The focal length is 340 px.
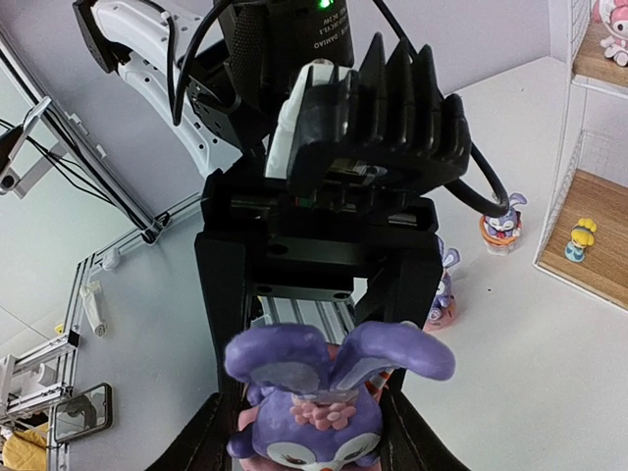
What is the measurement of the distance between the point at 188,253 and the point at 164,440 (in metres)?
0.331

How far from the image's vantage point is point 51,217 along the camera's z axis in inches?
26.08

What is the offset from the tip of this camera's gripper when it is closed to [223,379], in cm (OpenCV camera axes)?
(-2.9, -0.1, 1.6)

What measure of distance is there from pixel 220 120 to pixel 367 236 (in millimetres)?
142

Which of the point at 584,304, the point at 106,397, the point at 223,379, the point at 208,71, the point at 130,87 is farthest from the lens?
the point at 130,87

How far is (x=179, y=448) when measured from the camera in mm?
62

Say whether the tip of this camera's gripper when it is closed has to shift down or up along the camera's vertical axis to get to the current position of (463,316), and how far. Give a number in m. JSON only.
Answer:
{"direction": "down", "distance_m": 0.039}

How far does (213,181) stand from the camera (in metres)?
0.132

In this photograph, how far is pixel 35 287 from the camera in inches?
32.24

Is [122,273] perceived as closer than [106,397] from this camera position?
No

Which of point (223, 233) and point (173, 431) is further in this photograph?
point (173, 431)

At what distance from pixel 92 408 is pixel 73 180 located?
0.438 m

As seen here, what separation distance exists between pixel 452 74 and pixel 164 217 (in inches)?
27.44

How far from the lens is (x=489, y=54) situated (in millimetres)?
614

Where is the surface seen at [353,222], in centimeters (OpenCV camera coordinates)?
(1.8, -0.5, 12.9)

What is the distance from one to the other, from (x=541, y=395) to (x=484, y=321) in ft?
0.353

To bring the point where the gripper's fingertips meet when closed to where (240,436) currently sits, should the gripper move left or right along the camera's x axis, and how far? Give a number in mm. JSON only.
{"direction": "left", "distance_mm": 18}

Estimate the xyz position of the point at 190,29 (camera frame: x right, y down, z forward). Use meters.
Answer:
(-0.095, -0.168, 0.229)

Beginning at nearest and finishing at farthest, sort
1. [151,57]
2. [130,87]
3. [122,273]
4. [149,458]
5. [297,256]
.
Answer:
[297,256], [151,57], [149,458], [130,87], [122,273]

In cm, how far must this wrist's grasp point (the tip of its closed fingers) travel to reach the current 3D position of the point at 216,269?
5.6

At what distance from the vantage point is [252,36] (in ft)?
0.441

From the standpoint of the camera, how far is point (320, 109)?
0.198ft

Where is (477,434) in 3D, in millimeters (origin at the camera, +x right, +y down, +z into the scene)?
(166, 193, 261)

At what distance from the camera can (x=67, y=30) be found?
385 millimetres

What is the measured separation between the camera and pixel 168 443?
361 millimetres

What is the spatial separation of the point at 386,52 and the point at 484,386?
22.54 inches

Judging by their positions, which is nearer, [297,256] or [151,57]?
[297,256]
